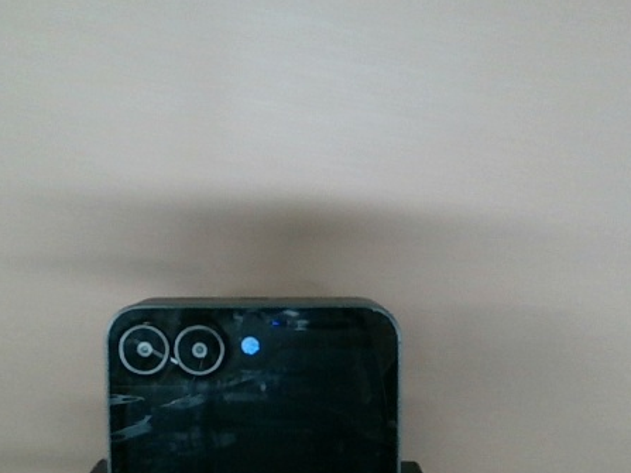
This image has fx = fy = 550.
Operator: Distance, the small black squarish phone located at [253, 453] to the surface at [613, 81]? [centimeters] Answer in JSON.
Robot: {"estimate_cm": 17.7}
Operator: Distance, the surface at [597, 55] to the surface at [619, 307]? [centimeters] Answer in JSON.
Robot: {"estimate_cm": 9.3}
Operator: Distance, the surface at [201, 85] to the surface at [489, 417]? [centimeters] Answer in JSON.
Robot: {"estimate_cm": 16.9}
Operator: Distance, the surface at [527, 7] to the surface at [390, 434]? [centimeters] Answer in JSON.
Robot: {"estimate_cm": 15.3}
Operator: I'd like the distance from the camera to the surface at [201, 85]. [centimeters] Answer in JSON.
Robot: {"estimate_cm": 19.5}
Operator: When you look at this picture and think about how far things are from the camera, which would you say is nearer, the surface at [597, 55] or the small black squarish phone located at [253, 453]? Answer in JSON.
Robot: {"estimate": "small black squarish phone located at [253, 453]"}
